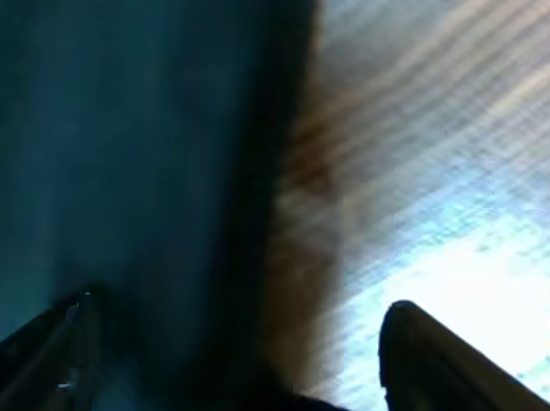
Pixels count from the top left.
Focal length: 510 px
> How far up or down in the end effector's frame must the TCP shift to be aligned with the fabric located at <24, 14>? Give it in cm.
Up: 4.8 centimetres.
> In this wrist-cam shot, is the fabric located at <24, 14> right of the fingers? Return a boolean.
False
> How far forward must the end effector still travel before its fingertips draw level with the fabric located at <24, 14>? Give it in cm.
4.0 centimetres.
